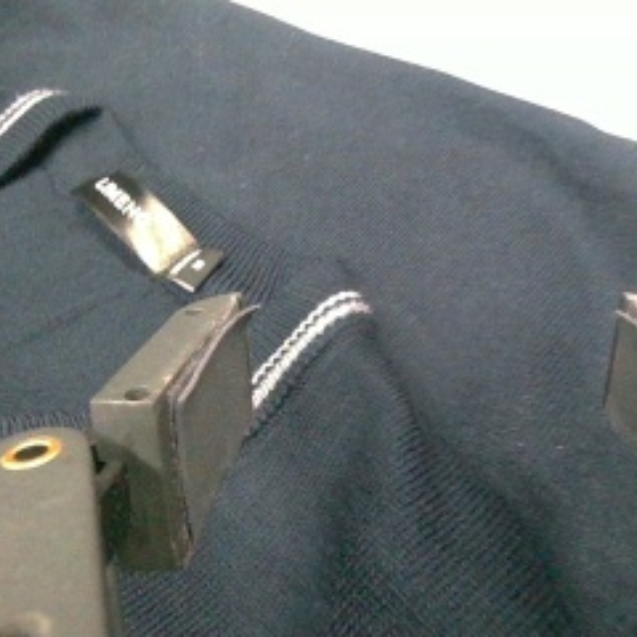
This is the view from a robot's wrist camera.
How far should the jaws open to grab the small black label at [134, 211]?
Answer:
~0.017 meters
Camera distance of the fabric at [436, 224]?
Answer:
~0.187 meters
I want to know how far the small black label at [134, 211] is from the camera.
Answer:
~0.193 meters
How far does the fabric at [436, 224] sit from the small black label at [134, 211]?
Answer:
~0.101 meters
